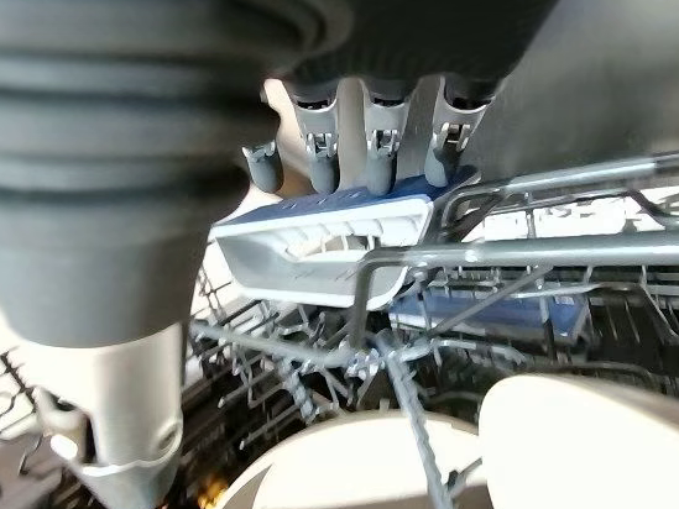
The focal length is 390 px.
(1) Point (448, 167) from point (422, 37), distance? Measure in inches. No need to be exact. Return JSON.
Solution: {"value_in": 4}
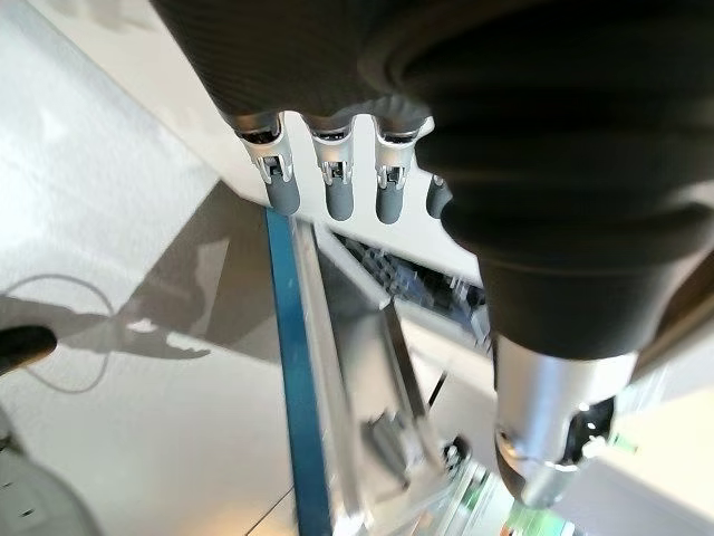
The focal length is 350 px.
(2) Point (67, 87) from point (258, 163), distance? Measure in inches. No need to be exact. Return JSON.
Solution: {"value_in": 25}
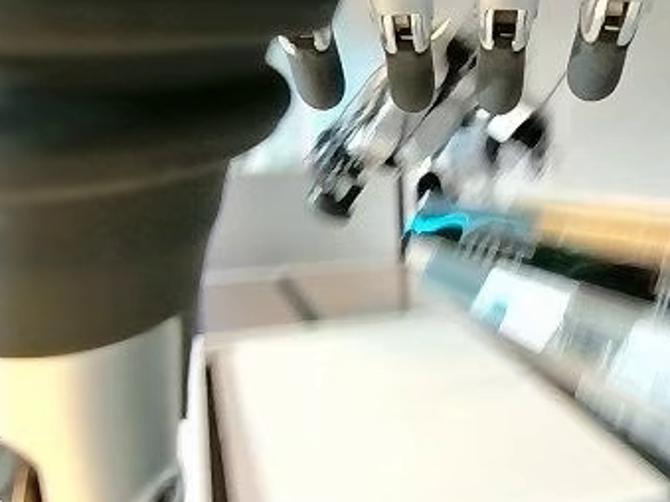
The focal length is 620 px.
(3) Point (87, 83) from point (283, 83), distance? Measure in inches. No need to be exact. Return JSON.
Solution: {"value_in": 1}
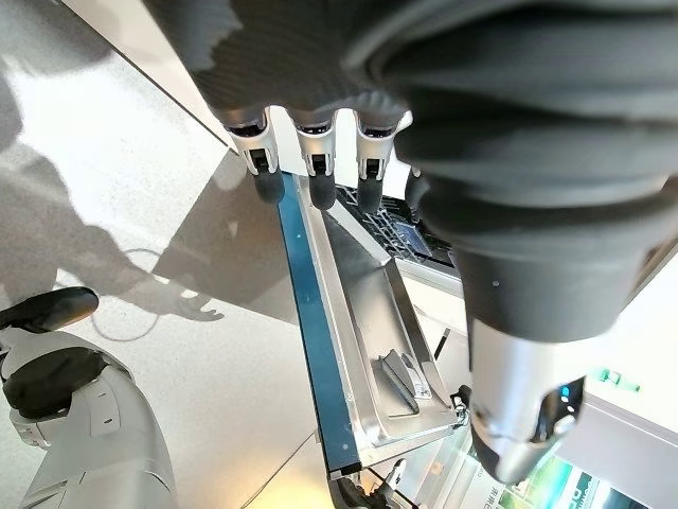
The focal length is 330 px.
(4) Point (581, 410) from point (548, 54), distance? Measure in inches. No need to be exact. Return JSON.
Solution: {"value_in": 4}
